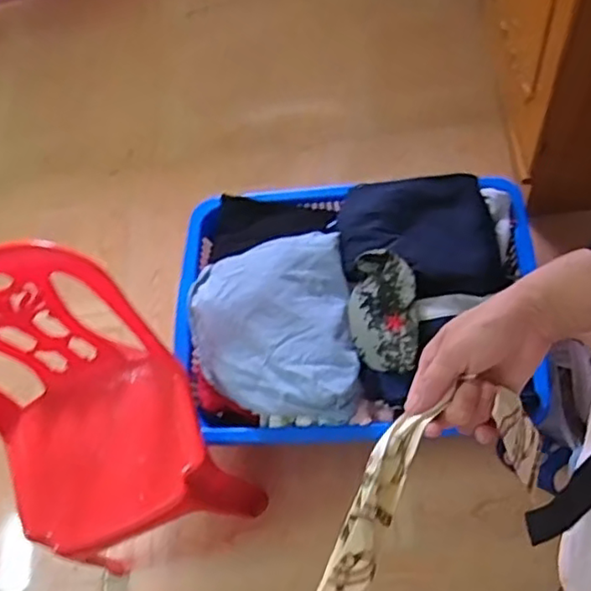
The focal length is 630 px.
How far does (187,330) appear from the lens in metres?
1.229

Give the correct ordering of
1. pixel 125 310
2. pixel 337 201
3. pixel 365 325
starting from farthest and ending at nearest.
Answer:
pixel 337 201, pixel 365 325, pixel 125 310

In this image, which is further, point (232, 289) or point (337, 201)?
point (337, 201)

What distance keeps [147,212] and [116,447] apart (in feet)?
2.344

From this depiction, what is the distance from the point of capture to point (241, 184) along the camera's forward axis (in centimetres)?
169.9

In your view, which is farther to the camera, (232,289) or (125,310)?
(232,289)

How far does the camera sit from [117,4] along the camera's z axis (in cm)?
180.6

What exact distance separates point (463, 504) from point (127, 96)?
4.273 feet

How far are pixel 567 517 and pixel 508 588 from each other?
31.69 inches

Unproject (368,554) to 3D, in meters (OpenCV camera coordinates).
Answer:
(0.052, 0.177, 0.422)

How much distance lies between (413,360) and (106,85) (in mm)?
1157

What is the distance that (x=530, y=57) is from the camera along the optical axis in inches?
43.75

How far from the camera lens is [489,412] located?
0.440 meters

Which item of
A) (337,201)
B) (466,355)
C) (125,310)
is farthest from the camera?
(337,201)

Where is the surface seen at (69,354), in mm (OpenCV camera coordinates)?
(-379, 104, 1157)

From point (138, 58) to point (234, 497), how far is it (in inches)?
47.35

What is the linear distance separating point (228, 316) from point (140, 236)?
22.52 inches

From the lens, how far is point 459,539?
119.8cm

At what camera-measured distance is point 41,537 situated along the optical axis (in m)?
1.062

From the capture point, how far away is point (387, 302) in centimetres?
109.9

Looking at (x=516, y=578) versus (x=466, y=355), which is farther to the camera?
(x=516, y=578)

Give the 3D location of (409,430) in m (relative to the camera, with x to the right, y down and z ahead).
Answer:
(0.086, 0.099, 0.451)

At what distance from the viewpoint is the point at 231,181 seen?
1699mm
